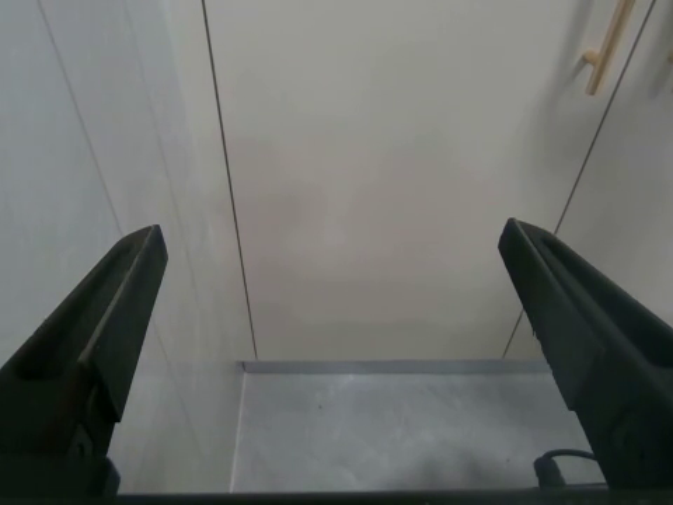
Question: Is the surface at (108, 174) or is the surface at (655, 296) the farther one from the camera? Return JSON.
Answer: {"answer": "surface at (655, 296)"}

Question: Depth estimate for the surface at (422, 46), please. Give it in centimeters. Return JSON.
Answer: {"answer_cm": 42.2}

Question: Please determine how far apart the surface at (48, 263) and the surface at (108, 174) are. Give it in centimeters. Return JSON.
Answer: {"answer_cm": 7.4}

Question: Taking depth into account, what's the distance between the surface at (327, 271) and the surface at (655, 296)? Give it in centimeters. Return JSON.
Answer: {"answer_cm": 46.4}

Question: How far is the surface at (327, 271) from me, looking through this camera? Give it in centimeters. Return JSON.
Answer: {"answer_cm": 59.8}

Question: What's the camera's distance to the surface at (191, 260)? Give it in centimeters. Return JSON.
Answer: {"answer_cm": 44.1}

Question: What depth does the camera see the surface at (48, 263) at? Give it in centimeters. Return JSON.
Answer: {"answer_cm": 19.8}

